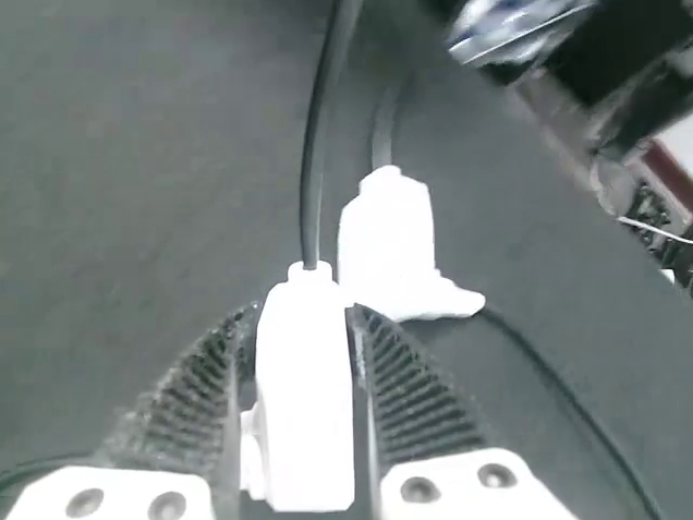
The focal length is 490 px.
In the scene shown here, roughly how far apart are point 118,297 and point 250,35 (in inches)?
5.06

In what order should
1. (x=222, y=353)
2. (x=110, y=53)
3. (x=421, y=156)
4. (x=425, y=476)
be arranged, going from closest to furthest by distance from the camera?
1. (x=425, y=476)
2. (x=222, y=353)
3. (x=110, y=53)
4. (x=421, y=156)

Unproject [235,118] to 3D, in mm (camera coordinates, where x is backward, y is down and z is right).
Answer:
(-201, -58, -45)

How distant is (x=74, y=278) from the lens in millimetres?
161

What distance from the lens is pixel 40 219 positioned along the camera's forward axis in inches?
6.42

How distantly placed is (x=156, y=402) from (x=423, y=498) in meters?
0.052

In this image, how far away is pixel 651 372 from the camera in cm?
23.3

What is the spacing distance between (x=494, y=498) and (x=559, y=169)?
8.91 inches

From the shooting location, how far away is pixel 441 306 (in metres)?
0.201

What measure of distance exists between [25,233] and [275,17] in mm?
141

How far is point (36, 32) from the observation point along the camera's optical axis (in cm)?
18.4

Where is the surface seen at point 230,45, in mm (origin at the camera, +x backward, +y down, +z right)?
(-213, -92, -50)

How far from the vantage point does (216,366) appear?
0.105 meters

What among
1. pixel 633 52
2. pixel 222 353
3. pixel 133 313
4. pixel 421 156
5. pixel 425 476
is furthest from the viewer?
pixel 633 52

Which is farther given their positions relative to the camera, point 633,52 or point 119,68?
point 633,52

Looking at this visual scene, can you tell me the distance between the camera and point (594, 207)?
0.862 feet

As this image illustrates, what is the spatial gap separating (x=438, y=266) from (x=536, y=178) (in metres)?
0.083

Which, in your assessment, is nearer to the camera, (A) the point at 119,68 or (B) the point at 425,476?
(B) the point at 425,476

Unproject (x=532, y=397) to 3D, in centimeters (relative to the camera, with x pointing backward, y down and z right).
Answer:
(-20.8, 5.7, 7.7)

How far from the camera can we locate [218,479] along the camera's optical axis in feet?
0.274

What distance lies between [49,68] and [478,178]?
7.35 inches

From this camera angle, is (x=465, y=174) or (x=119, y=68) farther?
(x=465, y=174)

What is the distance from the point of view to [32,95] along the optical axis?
17.6cm
